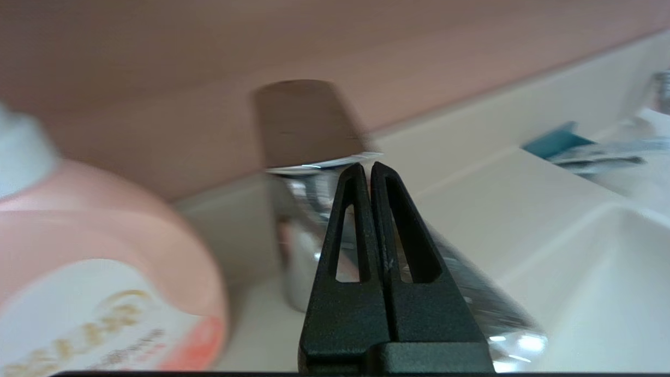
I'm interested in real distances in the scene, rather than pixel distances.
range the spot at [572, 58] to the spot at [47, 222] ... 541 millimeters
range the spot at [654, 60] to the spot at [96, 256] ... 754 millimeters
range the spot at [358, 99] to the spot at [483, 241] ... 167 millimeters
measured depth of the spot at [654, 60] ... 545 millimeters
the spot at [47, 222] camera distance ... 144 millimeters
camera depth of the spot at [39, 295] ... 148 millimeters
